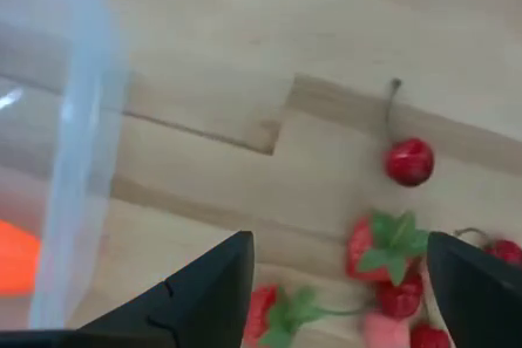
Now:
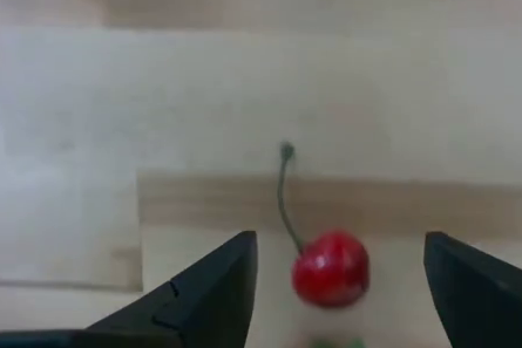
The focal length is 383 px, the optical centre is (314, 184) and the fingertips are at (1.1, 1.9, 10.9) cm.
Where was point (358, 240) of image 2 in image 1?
[430, 148]
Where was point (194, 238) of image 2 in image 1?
[319, 125]
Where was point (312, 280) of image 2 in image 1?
[397, 164]
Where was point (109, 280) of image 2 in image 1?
[251, 141]
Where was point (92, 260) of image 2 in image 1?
[244, 124]
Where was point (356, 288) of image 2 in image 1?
[421, 177]
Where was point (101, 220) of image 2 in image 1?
[260, 99]
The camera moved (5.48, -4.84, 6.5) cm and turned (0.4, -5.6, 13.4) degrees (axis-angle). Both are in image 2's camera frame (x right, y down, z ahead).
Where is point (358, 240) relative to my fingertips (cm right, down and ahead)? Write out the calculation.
Match in image 1: (430, 148)
Lens distortion: small
With the camera's turn undone = (430, 148) rotated by (-0.4, 5.6, -13.4) degrees = (460, 118)
Disparity in y = 118 - 240 = -122 px
Pixels from centre = 118 - 184 = -66 px
Depth = (focal length * move down - pixels from centre * move ahead) / disparity = (383 * (-4.84) - (-66) * 6.5) / (-122) = (-1853.72 - (-429)) / (-122) = -1424.72 / (-122) = 11.7 cm
Right of the camera = (x - centre x) * depth / focal length = (358 - 314) * 11.7 / 383 = 1.3 cm
Down from the camera = (y - centre y) * depth / focal length = (240 - 184) * 11.7 / 383 = 1.7 cm
From the fingertips = (right, down, depth) - fingertips = (1.3, 1.7, 11.7) - (1.1, 1.9, 10.9) = (0.2, -0.2, 0.8) cm
Is that point where the fingertips would close? maybe
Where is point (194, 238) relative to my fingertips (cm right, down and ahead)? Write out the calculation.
Match in image 1: (319, 125)
Lens distortion: small
With the camera's turn undone = (319, 125) rotated by (-0.4, 5.6, -13.4) degrees = (343, 124)
Disparity in x = 343 - 194 = 149 px
Pixels from centre = 343 - 314 = 29 px
Depth = (focal length * move right - pixels from centre * move ahead) / disparity = (383 * 5.48 - 29 * 6.5) / 149 = (2098.84 - 188.5) / 149 = 1910.34 / 149 = 12.8 cm
Right of the camera = (x - centre x) * depth / focal length = (194 - 314) * 12.8 / 383 = -4.0 cm
Down from the camera = (y - centre y) * depth / focal length = (238 - 184) * 12.8 / 383 = 1.8 cm
From the fingertips = (right, down, depth) - fingertips = (-4.0, 1.8, 12.8) - (1.1, 1.9, 10.9) = (-5.1, -0.1, 1.9) cm
Is that point where the fingertips would close? no
